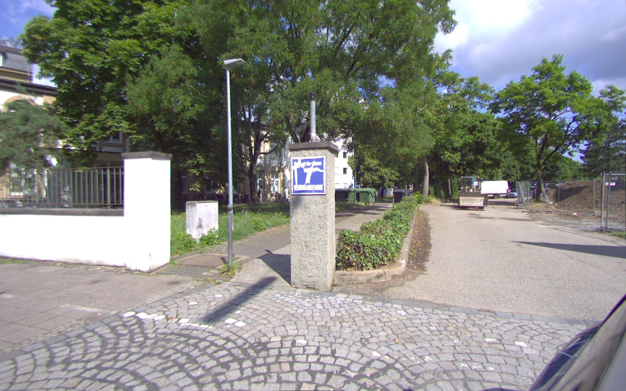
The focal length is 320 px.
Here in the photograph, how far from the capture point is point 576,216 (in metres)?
16.8

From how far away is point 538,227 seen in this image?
39.2 ft

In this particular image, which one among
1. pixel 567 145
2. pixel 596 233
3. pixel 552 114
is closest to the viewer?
pixel 596 233

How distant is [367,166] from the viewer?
45580mm

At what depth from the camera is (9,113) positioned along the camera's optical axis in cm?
1585

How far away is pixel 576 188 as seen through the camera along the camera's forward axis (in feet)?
93.9

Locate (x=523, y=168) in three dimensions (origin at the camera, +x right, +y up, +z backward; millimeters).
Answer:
(45244, 4640, -68269)

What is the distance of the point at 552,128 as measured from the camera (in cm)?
2450

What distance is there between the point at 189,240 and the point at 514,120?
3253 cm

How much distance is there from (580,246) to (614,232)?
14.3ft

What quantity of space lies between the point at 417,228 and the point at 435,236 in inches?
57.8

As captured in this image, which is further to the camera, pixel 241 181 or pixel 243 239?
pixel 241 181

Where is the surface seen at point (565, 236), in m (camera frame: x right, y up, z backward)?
(7.46, -1.24, -9.40)

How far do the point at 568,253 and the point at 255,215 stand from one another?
25.1 feet

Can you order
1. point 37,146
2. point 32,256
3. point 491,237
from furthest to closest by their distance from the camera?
point 37,146 > point 491,237 > point 32,256

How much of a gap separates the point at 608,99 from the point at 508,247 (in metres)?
25.2

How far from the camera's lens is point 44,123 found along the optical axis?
1503 centimetres

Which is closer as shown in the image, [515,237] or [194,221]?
[194,221]

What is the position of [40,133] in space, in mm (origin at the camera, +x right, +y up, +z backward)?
(-12498, 2611, -15081)

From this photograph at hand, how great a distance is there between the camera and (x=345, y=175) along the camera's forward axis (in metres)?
64.1

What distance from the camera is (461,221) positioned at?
45.2 feet

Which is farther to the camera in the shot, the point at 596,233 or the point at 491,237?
the point at 596,233

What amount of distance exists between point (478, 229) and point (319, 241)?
20.2 feet
